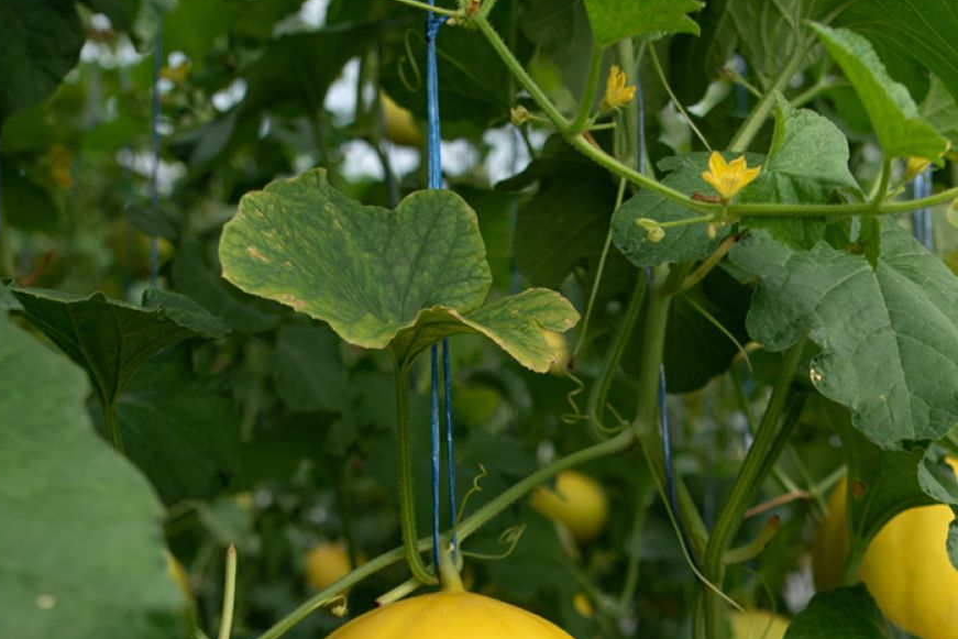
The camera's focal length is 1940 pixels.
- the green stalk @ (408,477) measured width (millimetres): 6
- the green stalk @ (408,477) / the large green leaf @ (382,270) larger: large green leaf
